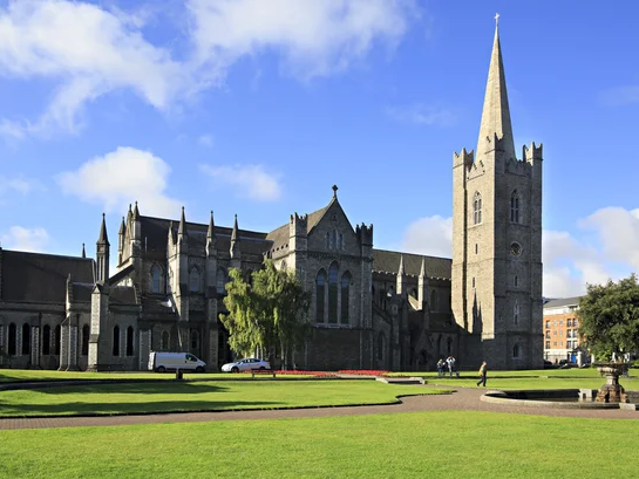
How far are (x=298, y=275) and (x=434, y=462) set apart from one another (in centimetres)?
6098

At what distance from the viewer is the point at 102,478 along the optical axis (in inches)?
498

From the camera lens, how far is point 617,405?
27.1 metres

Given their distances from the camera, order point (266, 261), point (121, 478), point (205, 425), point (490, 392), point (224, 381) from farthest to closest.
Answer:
point (266, 261), point (224, 381), point (490, 392), point (205, 425), point (121, 478)

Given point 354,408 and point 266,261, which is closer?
point 354,408

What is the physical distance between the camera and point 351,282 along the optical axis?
7903 cm

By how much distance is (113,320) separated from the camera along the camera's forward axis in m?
68.6

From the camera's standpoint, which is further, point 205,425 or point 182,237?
point 182,237

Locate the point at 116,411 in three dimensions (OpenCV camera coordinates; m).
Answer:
(-6.58, 5.60, 23.99)

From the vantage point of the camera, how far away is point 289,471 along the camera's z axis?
13303 millimetres

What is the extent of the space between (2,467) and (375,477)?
6.77 metres

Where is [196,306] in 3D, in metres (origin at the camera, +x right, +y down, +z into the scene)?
(-12.50, 6.79, 74.95)

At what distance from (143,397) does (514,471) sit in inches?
826

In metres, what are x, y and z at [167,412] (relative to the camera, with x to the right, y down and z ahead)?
(-4.95, 5.64, 24.01)

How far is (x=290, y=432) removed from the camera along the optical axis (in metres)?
18.8

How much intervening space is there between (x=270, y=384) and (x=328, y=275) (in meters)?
34.2

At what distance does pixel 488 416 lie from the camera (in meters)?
23.7

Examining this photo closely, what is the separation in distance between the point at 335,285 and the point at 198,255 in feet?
48.2

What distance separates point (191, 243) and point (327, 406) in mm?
52332

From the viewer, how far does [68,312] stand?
6893 cm

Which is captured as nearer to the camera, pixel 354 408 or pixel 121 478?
pixel 121 478

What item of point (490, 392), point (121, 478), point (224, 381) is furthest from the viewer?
point (224, 381)

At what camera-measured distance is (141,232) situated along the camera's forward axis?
78.5 metres
